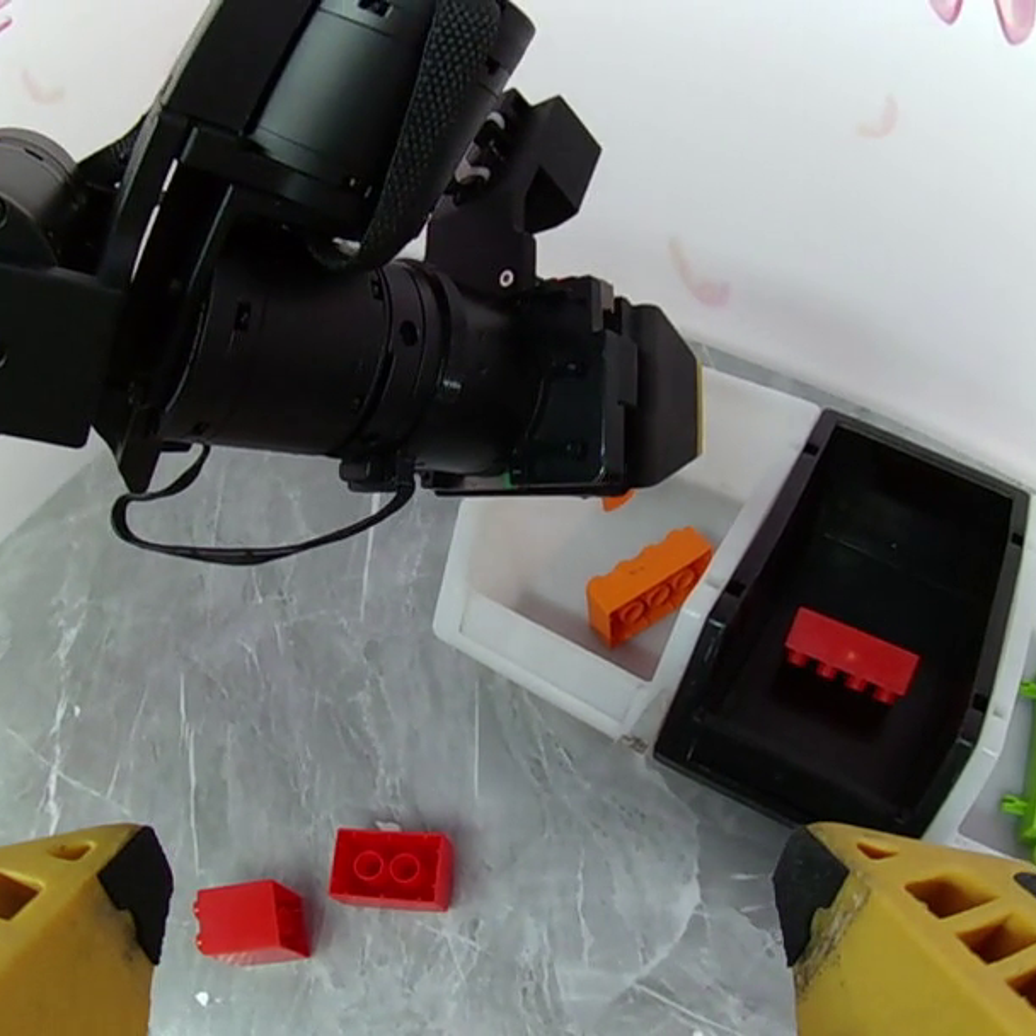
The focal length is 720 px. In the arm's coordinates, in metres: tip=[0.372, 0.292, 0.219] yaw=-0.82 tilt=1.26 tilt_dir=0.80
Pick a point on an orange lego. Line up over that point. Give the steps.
Orange lego: at (650, 588)
Spot straight below the gripper: (562, 1001)
Gap right in the image: about 0.057 m
Gap up in the image: about 0.180 m
Image right, in the arm's axes = (cos(yaw), sin(yaw)) = (cos(-0.82), sin(-0.82)) = (0.682, -0.731)
Image up, in the arm's axes = (-sin(yaw), cos(yaw)) = (0.731, 0.682)
Move = gap right * image right + gap up * image up = 0.057 * (0.682, -0.731) + 0.180 * (0.731, 0.682) = (0.170, 0.081) m
New position = tip + move = (0.372, 0.292) + (0.170, 0.081) = (0.542, 0.373) m
Length of the move = sqrt(0.170^2 + 0.081^2) = 0.188 m
Lined up already (within 0.02 m)? 0.188 >= 0.02, so no
